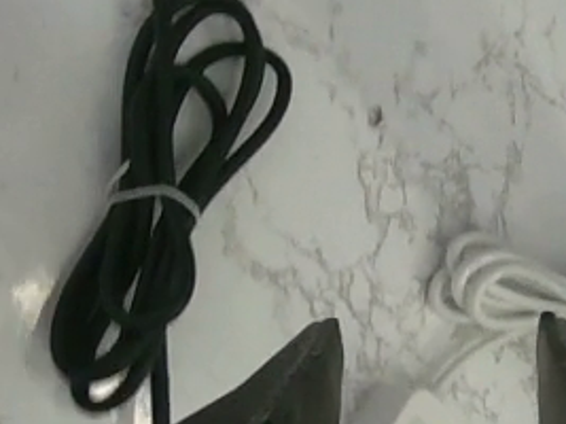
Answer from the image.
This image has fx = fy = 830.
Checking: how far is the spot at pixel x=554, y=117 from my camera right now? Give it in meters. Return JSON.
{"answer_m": 0.480}
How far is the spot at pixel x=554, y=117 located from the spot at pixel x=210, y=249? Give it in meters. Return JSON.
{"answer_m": 0.235}
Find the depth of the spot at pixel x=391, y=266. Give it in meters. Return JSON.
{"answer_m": 0.407}
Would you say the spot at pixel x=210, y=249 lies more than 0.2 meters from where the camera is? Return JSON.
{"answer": true}
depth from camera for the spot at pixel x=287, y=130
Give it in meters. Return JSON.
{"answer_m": 0.386}
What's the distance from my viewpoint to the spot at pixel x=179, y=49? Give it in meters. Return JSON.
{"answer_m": 0.364}
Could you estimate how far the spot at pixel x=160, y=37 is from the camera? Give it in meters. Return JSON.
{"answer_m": 0.341}
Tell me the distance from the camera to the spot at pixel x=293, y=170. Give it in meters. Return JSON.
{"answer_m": 0.386}
